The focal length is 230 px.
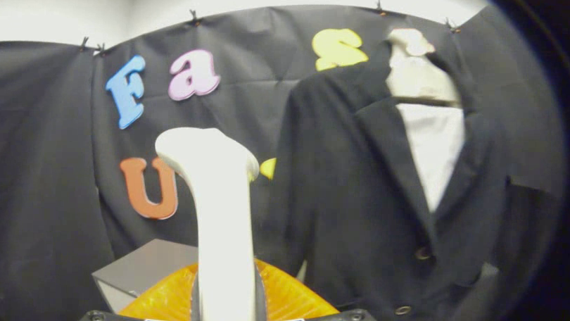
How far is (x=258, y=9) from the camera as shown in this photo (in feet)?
2.152

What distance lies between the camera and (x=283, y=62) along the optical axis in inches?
26.31

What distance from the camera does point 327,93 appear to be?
287mm

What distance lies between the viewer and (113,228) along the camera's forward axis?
74.6cm

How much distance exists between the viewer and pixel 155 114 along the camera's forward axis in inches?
27.80

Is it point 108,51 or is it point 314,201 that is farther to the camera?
point 108,51

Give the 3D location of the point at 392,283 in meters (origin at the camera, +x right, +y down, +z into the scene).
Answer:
(0.162, 0.183, 0.240)

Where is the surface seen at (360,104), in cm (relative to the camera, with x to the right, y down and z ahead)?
(9.8, -7.9, 26.7)

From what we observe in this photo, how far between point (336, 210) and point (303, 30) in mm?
696

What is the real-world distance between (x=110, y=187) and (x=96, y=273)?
48.6 cm

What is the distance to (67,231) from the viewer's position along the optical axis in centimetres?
53.5

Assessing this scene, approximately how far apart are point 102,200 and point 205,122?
626mm

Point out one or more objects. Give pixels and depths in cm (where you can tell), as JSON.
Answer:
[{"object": "white shirt", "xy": [435, 148]}, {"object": "white garment steamer", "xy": [224, 253]}, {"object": "dark buttoned jacket", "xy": [372, 211], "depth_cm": 25.7}]

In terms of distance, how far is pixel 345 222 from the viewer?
26.3cm

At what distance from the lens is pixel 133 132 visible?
2.360 feet

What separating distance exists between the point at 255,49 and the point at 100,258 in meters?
1.184

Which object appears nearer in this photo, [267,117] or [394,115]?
[394,115]
